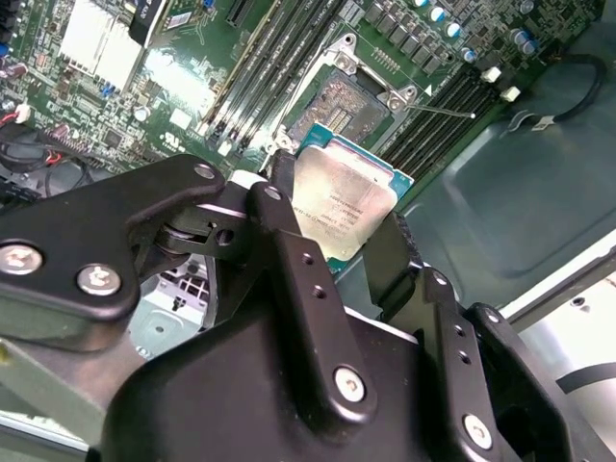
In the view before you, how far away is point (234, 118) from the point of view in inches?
10.94

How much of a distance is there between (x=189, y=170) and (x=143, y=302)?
20.2 centimetres

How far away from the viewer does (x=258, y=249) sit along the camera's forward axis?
0.323 feet

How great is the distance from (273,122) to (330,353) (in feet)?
0.776

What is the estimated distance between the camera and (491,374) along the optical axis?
0.105 meters

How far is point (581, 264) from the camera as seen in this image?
161 mm

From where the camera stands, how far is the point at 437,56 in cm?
25.5

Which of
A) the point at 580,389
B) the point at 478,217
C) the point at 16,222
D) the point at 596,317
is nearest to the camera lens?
the point at 16,222

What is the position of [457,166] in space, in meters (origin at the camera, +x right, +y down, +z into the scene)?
(0.117, -0.048, 0.294)

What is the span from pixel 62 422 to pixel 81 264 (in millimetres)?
26

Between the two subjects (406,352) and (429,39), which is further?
(429,39)

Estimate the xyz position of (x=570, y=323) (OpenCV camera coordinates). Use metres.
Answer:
(0.243, 0.088, 0.347)

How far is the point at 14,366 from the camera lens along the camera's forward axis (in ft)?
0.198

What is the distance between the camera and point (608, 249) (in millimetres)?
157

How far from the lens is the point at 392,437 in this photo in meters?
0.068

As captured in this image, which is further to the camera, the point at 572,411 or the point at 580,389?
the point at 580,389

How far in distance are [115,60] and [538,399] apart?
11.42 inches

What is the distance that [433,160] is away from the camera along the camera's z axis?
0.294 m

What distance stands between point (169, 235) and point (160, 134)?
0.708 ft

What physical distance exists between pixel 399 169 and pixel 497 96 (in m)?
0.083

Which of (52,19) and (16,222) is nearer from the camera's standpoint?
(16,222)

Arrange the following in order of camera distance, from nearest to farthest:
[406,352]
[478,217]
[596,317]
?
[406,352]
[478,217]
[596,317]

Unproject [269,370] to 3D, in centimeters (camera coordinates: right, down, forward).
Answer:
(-0.7, 2.6, 6.9)
